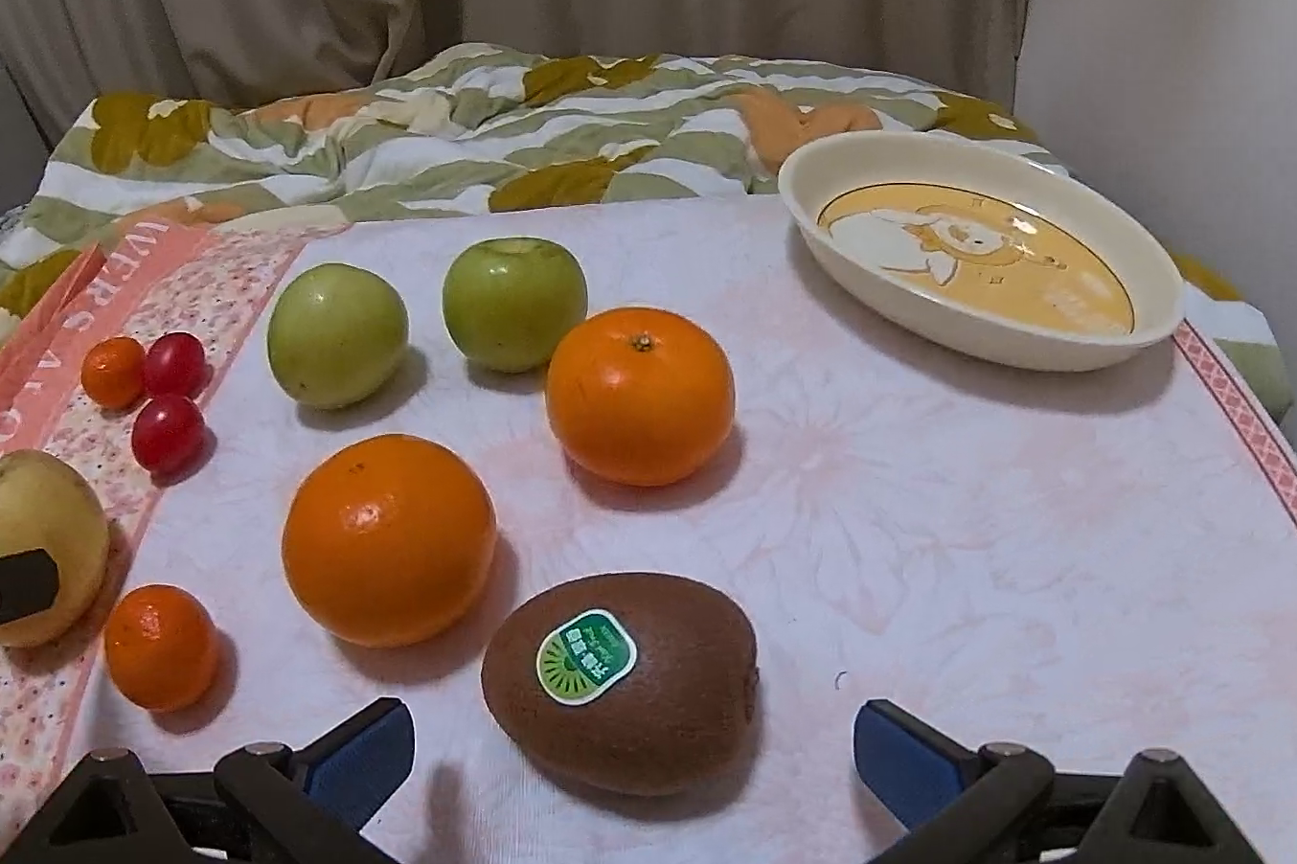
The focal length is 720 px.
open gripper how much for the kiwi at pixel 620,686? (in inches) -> 2.4 inches
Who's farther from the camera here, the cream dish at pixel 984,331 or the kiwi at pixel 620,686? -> the cream dish
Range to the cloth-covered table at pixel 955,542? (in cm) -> 20.1 centimetres
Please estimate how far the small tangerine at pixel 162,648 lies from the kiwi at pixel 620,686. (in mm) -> 128 millimetres
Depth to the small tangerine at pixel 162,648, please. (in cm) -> 16.4 centimetres
